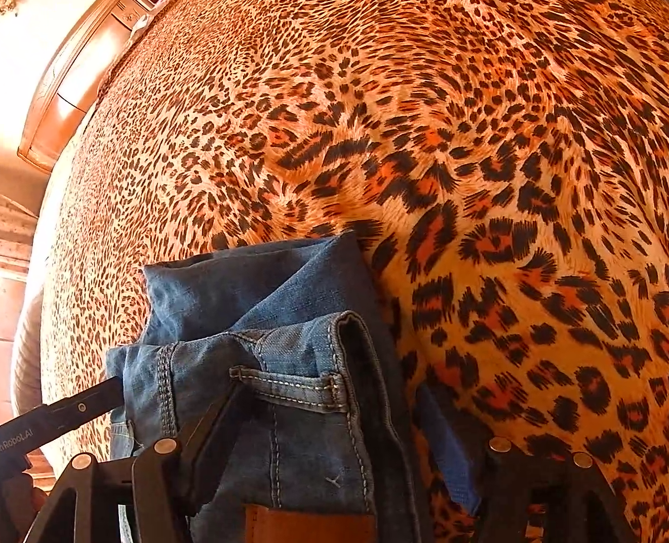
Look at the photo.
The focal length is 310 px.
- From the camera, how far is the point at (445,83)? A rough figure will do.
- about 0.13m
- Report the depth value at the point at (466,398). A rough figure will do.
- about 0.10m
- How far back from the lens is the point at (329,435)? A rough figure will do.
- about 0.09m
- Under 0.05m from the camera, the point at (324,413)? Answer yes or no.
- no
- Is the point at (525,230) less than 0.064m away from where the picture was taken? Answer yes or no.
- no
